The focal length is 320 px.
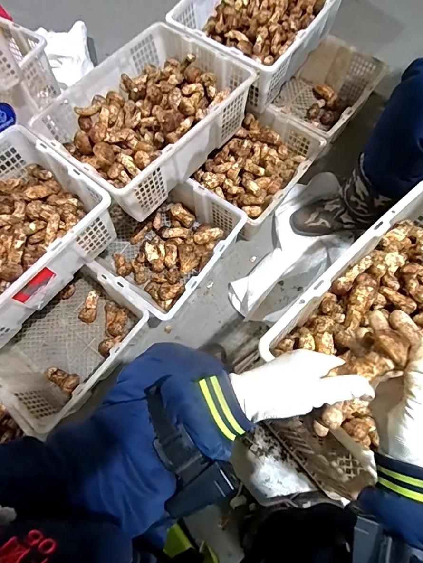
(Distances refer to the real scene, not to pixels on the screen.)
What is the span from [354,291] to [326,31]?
91.5 centimetres

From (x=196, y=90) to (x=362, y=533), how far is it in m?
0.942

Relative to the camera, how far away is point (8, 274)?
707mm

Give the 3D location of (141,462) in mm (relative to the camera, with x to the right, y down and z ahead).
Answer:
(-65, 169, 297)

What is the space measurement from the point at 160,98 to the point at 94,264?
1.529 feet

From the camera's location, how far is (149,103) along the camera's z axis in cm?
82.5

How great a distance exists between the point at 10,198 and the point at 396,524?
37.13 inches

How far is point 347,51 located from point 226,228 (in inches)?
28.24

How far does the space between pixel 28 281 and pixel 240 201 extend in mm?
580

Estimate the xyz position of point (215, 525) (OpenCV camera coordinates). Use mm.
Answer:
(10, 582, 760)

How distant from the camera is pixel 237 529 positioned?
2.482ft

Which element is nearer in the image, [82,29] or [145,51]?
[145,51]

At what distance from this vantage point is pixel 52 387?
847 mm

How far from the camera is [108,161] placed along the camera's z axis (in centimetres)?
80.6

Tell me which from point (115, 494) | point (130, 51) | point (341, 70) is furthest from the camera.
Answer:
point (341, 70)

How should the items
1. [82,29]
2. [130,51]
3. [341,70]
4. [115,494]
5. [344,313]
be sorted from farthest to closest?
[82,29], [341,70], [130,51], [344,313], [115,494]

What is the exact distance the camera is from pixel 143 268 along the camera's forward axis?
0.960 m

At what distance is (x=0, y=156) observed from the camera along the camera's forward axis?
77.0 cm

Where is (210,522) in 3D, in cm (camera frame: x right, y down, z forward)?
(-0.3, 57.6, 76.0)

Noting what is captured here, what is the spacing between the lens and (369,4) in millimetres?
1307

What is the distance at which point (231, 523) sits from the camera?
76.2cm

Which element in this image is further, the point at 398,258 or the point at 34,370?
the point at 34,370
